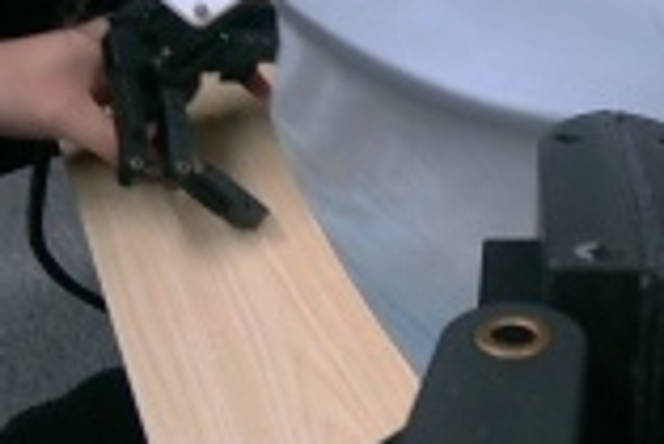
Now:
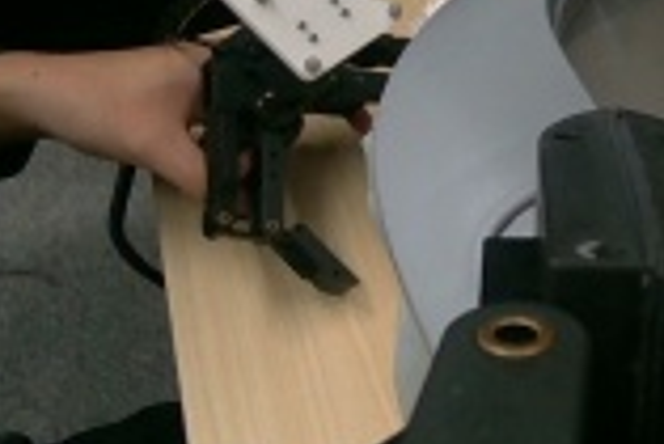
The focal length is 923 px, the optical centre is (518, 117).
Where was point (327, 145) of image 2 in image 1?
[230, 115]
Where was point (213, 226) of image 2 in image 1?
[127, 173]
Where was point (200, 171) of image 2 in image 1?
[110, 131]
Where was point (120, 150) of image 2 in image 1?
[32, 123]
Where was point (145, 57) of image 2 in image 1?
[46, 39]
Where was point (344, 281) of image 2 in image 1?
[255, 212]
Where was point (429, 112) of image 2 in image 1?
moved
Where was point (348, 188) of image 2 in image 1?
[255, 143]
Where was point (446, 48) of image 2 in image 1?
moved
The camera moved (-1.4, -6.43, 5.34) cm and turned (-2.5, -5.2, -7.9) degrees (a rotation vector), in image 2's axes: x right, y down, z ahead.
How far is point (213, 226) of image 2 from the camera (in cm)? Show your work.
Match in image 1: (127, 173)
Lens distortion: small
With the camera's turn undone = (127, 173) rotated by (2.5, 5.2, 7.9) degrees = (221, 85)
Disparity in y = 85 - 226 = -141 px
Pixels from centre = 85 - 117 = -32 px
Depth = (focal length * move down - pixels from centre * move ahead) / disparity = (923 * (-6.43) - (-32) * 5.34) / (-141) = (-5934.89 - (-170.88)) / (-141) = -5764.01 / (-141) = 40.9 cm
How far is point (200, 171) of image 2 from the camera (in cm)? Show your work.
Match in image 1: (110, 131)
Lens distortion: small
With the camera's turn undone = (110, 131) rotated by (2.5, 5.2, 7.9) degrees = (210, 42)
Disparity in y = 42 - 171 = -129 px
Pixels from centre = 42 - 117 = -75 px
Depth = (focal length * move down - pixels from centre * move ahead) / disparity = (923 * (-6.43) - (-75) * 5.34) / (-129) = (-5934.89 - (-400.5)) / (-129) = -5534.39 / (-129) = 42.9 cm
